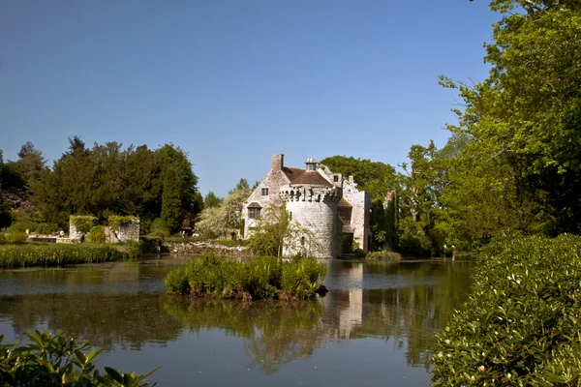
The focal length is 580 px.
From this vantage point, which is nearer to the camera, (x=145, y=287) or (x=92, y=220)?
(x=145, y=287)

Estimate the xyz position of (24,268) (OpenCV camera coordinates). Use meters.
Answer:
(-12.78, 3.61, 27.89)

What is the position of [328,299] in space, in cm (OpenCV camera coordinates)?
(135, 374, 2047)

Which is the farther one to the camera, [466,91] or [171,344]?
[466,91]

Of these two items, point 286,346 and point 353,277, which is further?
point 353,277

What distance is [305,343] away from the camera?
12.8 meters

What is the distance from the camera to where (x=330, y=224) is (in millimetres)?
44812

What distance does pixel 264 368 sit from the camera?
35.3 feet

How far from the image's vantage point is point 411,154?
5753 cm

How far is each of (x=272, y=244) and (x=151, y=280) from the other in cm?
1050

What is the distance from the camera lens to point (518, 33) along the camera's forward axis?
846 inches

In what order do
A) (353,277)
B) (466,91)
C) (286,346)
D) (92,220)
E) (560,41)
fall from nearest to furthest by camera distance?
(286,346), (560,41), (466,91), (353,277), (92,220)

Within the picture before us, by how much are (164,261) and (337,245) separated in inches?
636

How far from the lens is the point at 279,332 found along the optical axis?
14016 mm

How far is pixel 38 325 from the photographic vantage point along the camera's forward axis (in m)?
13.3

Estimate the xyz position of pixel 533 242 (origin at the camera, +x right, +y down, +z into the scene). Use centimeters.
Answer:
(606, 122, 1449)

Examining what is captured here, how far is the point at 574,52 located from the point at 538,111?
2.13m

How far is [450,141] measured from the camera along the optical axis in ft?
206

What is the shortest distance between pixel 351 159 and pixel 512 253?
60.8 meters

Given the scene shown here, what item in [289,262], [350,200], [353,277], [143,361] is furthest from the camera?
[350,200]

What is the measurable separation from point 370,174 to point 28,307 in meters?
59.0

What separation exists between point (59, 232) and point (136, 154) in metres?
14.0

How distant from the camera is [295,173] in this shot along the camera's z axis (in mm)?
54562
